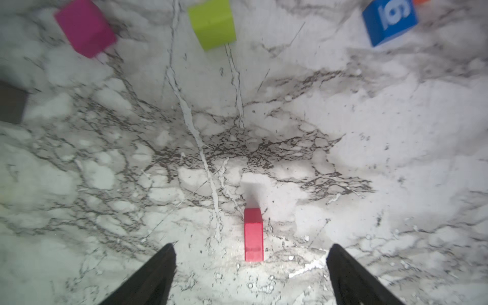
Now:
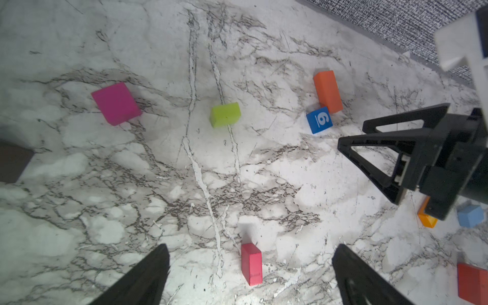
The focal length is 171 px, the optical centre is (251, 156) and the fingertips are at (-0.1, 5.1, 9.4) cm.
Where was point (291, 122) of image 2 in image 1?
[332, 30]
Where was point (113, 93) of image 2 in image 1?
[75, 13]
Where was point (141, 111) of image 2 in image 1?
[116, 36]
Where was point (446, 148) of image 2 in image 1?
out of view
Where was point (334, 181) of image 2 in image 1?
[407, 130]
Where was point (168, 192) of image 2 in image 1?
[155, 138]
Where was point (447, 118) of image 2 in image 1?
out of view
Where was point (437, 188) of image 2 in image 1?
out of view
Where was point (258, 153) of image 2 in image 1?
[271, 85]
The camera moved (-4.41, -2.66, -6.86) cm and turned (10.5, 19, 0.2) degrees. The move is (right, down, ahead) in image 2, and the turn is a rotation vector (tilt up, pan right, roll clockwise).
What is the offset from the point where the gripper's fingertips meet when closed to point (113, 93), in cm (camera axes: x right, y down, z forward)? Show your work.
Match in image 1: (75, 13)
Lens distortion: small
Without the rotation = (75, 13) rotated by (-10.5, -19, -0.2) degrees = (-53, 2)
Disparity in x = -53 − 113 = -166 px
Pixels from centre = -53 − 251 = -304 px
Depth = (focal length × move right − pixels from centre × move ahead) / disparity = (171 × (-4.41) − (-304) × (-6.86)) / (-166) = (-754.11 − 2085.44) / (-166) = -2839.55 / (-166) = 17.1 cm
Right of the camera ≈ -13.9 cm
Down from the camera ≈ -5.9 cm
From the fingertips = (right, down, depth) − fingertips = (-13.9, -5.9, 17.1) − (-0.1, 5.1, 9.4) = (-13.8, -11.0, 7.7) cm
If I closed now, would that point be between the fingertips? no
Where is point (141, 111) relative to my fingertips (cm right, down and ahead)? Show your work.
Match in image 1: (116, 36)
Lens distortion: small
Without the rotation = (116, 36) rotated by (-10.5, -19, -0.2) degrees = (17, 42)
Disparity in x = 17 − 141 = -124 px
Pixels from centre = 17 − 251 = -234 px
Depth = (focal length × move right − pixels from centre × move ahead) / disparity = (171 × (-4.41) − (-234) × (-6.86)) / (-124) = (-754.11 − 1605.24) / (-124) = -2359.35 / (-124) = 19.0 cm
Right of the camera ≈ -12.3 cm
Down from the camera ≈ -4.7 cm
From the fingertips = (right, down, depth) − fingertips = (-12.3, -4.7, 19.0) − (-0.1, 5.1, 9.4) = (-12.2, -9.8, 9.6) cm
If I closed now, would that point be between the fingertips? no
